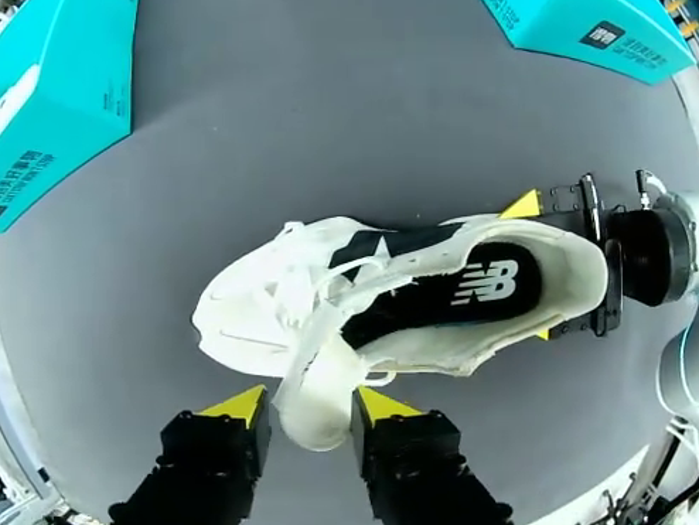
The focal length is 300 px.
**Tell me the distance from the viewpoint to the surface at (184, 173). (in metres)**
approx. 0.236m

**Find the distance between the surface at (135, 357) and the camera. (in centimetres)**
approx. 24.9cm

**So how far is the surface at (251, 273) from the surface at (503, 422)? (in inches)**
approx. 11.4in

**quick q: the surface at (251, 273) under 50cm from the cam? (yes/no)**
yes

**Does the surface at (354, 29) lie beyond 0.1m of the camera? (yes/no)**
yes

